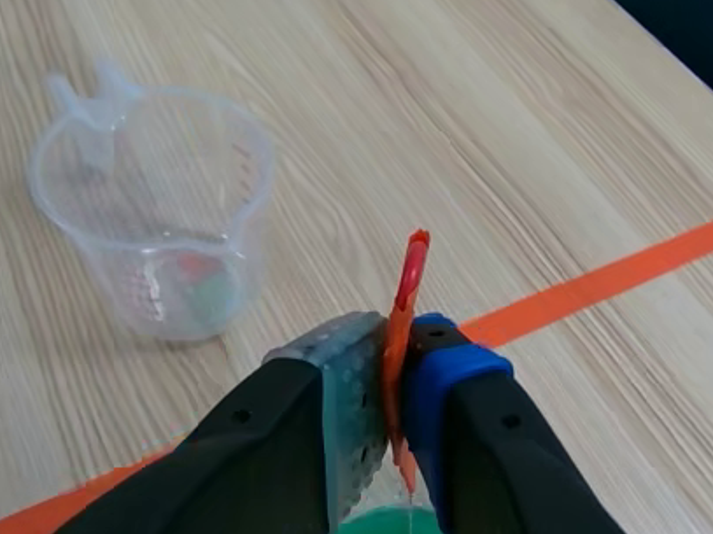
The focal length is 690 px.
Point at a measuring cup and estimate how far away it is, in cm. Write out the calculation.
Location: (153, 177)
Endpoints: (124, 323), (171, 88)
Size in pixels = √((171 - 124)² + (323 - 88)²) = 240 px
True size ≈ 10.9 cm
Depth = focal length · true size / size in pixels = 690 · 10.9 / 240 = 31.3 cm
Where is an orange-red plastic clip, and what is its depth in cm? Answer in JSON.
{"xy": [389, 372], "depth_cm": 12.4}
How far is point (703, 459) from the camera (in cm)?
33.3
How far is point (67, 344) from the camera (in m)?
0.32
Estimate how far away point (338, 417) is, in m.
0.11
